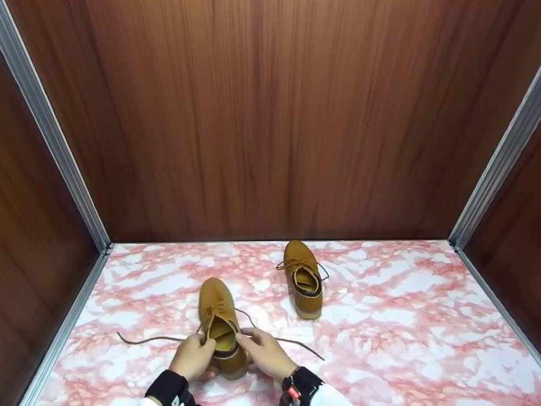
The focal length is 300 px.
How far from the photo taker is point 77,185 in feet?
2.72

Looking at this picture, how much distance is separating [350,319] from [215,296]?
1.153 feet

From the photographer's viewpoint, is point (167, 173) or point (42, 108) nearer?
point (42, 108)

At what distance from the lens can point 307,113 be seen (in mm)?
773

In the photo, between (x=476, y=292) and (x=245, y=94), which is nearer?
(x=245, y=94)

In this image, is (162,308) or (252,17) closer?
(252,17)

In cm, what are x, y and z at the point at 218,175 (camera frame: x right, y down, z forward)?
(-15.4, -8.2, 86.9)

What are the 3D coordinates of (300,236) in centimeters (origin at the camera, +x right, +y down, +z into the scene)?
(9.8, 11.2, 101.9)

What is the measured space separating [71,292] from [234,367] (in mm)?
573

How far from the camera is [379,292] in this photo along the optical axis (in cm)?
85.4

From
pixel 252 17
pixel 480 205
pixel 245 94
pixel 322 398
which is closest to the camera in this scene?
pixel 322 398

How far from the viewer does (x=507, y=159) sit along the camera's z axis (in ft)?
2.83

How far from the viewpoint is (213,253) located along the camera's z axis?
0.95 meters

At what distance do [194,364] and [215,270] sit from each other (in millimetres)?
354

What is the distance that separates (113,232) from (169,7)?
71.3 centimetres

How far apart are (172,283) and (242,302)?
219mm

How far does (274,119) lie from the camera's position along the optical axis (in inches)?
30.56

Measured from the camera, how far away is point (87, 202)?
879 mm

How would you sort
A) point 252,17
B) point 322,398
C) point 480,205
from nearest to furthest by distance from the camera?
point 322,398
point 252,17
point 480,205

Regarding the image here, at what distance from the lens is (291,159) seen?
2.804 feet

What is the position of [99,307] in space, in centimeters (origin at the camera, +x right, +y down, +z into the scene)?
(-47.5, 29.0, 77.6)

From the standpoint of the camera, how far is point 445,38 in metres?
0.69

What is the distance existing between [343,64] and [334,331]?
0.64 m
